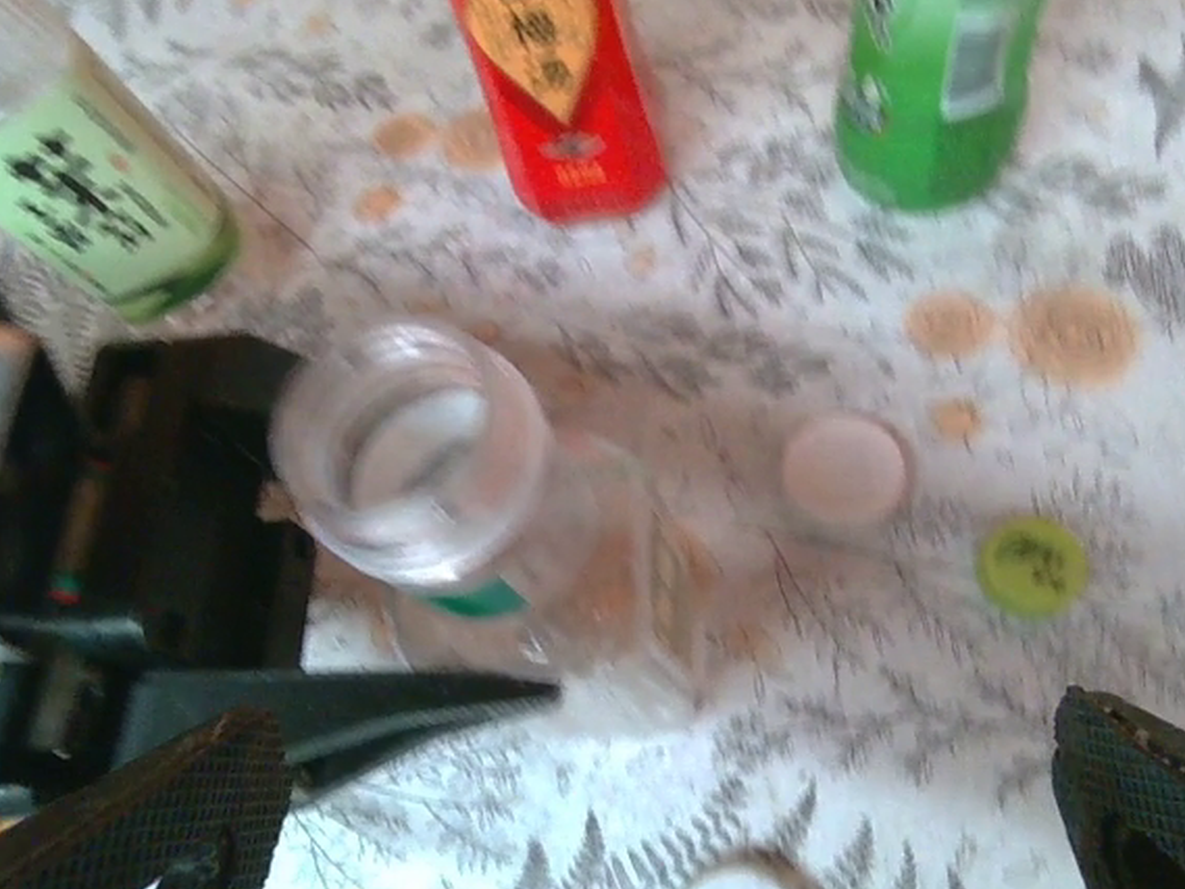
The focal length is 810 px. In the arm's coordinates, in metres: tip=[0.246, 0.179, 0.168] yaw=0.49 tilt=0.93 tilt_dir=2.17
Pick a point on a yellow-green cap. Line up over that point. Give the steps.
Yellow-green cap: pixel (1031, 567)
Where the gripper would land: (749, 813)
Error right in the image ≈ 0.089 m
Error up in the image ≈ 0.066 m
Image right, in the arm's axes = (cos(yaw), sin(yaw)) = (cos(0.49), sin(0.49)) = (0.882, 0.471)
Image up, in the arm's axes = (-sin(yaw), cos(yaw)) = (-0.471, 0.882)
Move = error right · image right + error up · image up = 0.089 · (0.882, 0.471) + 0.066 · (-0.471, 0.882) = (0.047, 0.100) m
Target = tip + move = (0.246, 0.179) + (0.047, 0.100) = (0.293, 0.279) m
Distance to move = √(0.047² + 0.100²) = 0.110 m
Lined up before moving (within 0.02 m)? 0.110 ≥ 0.02, so no
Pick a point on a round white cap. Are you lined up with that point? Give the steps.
Round white cap: pixel (846, 473)
Where the gripper would land: (749, 813)
Error right in the image ≈ 0.038 m
Error up in the image ≈ 0.101 m
Image right, in the arm's axes = (cos(yaw), sin(yaw)) = (cos(0.49), sin(0.49)) = (0.882, 0.471)
Image up, in the arm's axes = (-sin(yaw), cos(yaw)) = (-0.471, 0.882)
Move = error right · image right + error up · image up = 0.038 · (0.882, 0.471) + 0.101 · (-0.471, 0.882) = (-0.014, 0.107) m
Target = tip + move = (0.246, 0.179) + (-0.014, 0.107) = (0.232, 0.286) m
Distance to move = √((-0.014)² + 0.107²) = 0.108 m
Lined up (within 0.02 m)? 0.108 ≥ 0.02, so no
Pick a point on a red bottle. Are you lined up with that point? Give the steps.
Red bottle: pixel (548, 78)
Where the gripper would land: (749, 813)
Error right in the image ≈ -0.047 m
Error up in the image ≈ 0.219 m
Image right, in the arm's axes = (cos(yaw), sin(yaw)) = (cos(0.49), sin(0.49)) = (0.882, 0.471)
Image up, in the arm's axes = (-sin(yaw), cos(yaw)) = (-0.471, 0.882)
Move = error right · image right + error up · image up = -0.047 · (0.882, 0.471) + 0.219 · (-0.471, 0.882) = (-0.145, 0.171) m
Target = tip + move = (0.246, 0.179) + (-0.145, 0.171) = (0.101, 0.350) m
Distance to move = √((-0.145)² + 0.171²) = 0.224 m
Lined up (within 0.02 m)? 0.224 ≥ 0.02, so no
